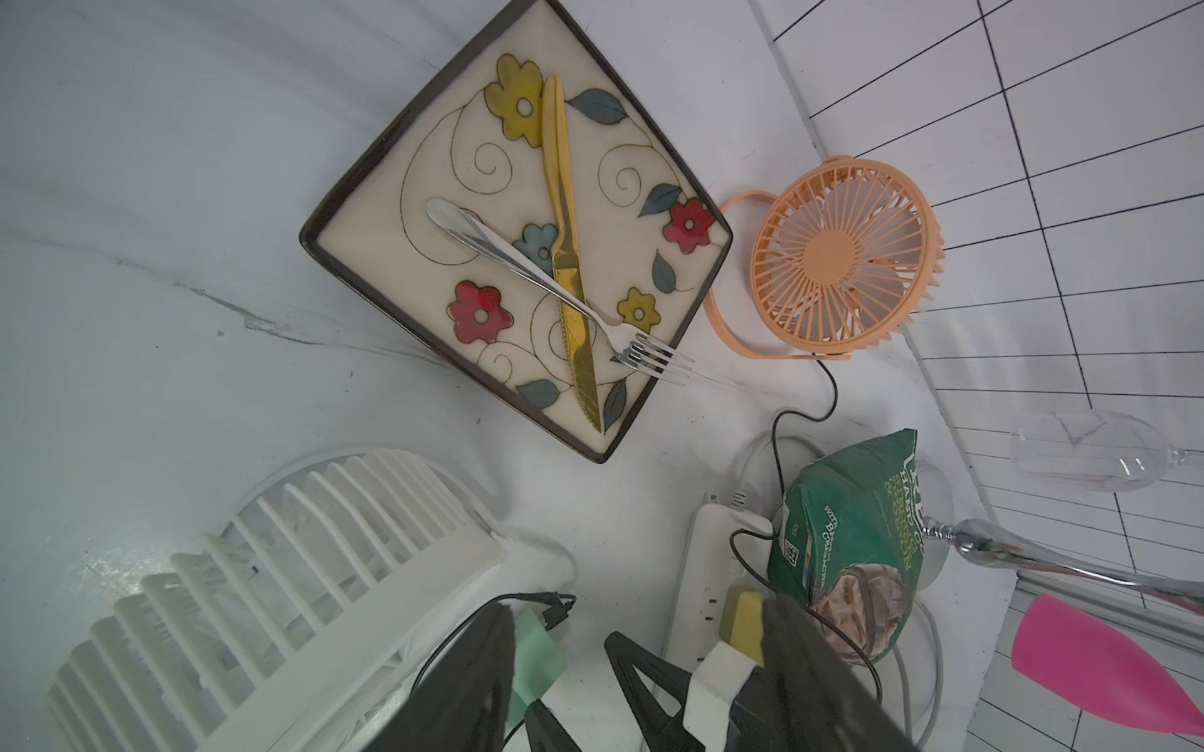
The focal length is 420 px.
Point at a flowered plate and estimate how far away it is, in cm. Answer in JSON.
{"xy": [364, 229], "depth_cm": 22.0}
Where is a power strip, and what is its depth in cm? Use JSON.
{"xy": [707, 567], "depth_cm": 33.7}
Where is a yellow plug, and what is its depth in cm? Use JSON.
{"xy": [742, 611], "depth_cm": 32.0}
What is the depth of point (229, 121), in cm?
20.4
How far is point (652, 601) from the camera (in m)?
0.346
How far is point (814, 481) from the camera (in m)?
0.335
